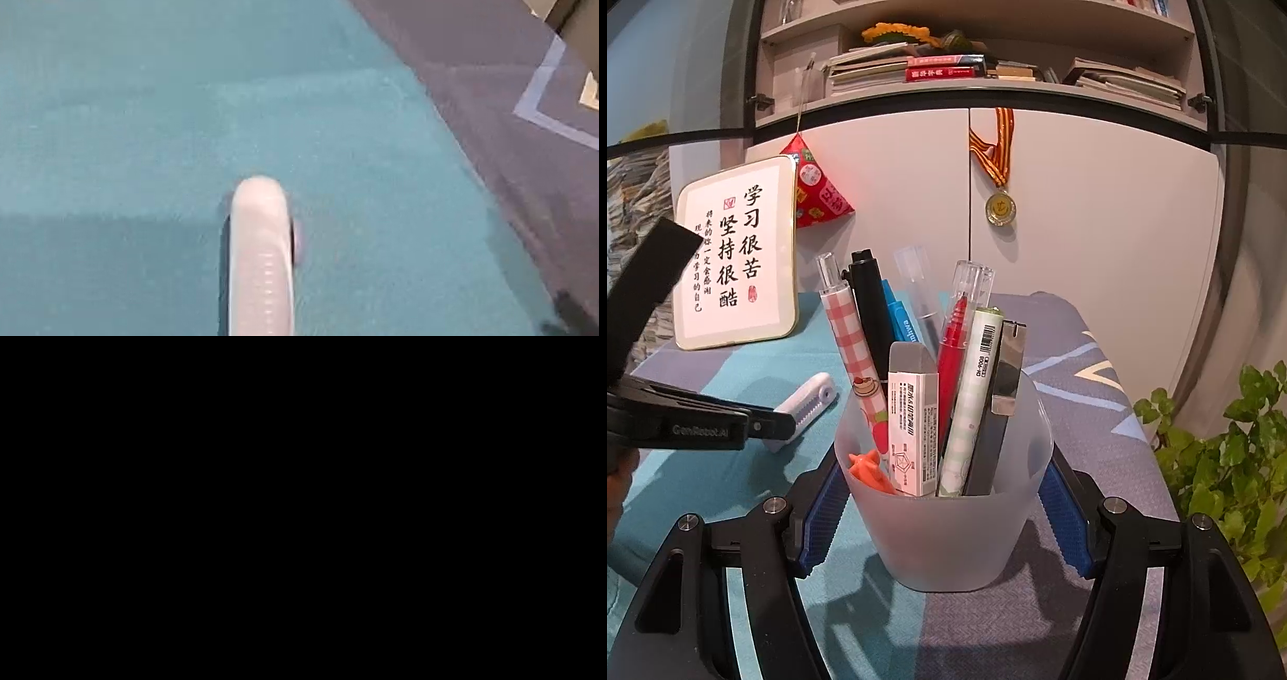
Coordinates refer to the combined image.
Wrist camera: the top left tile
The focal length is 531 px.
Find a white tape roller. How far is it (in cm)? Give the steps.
Location: (262, 288)
Edges: (224, 325), (295, 323)
Size in pixels = √((295 - 224)² + (325 - 323)²) = 71 px
Physical size ≈ 1.7 cm
Distance from the camera = focal length × physical size / size in pixels = 531 × 1.7 / 71 = 12.7 cm
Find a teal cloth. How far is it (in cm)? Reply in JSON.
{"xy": [111, 167], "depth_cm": 16.6}
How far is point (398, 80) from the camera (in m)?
0.224
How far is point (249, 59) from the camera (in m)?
0.209
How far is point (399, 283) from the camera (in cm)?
16.6
